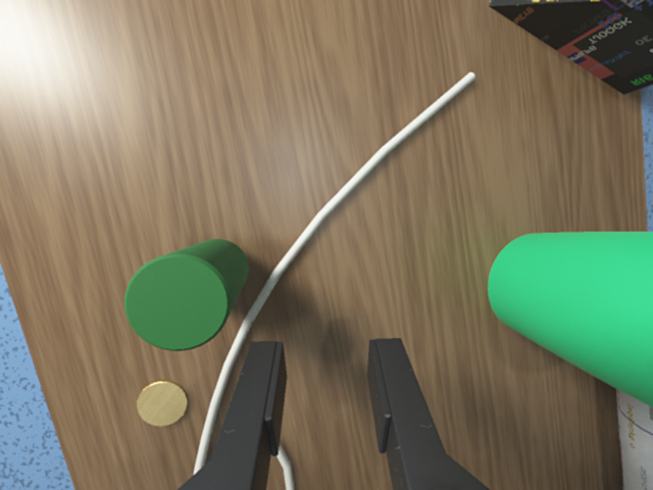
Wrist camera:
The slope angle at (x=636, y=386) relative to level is 88 degrees.
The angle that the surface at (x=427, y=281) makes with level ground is 0 degrees.
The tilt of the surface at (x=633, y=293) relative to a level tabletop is 89 degrees.
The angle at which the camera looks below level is 79 degrees.
